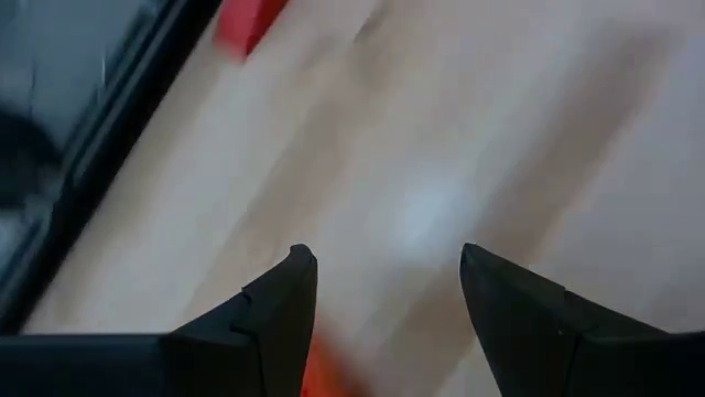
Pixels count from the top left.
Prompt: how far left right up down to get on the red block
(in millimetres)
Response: left: 73, up: 83

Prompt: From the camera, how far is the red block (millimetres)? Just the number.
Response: 202

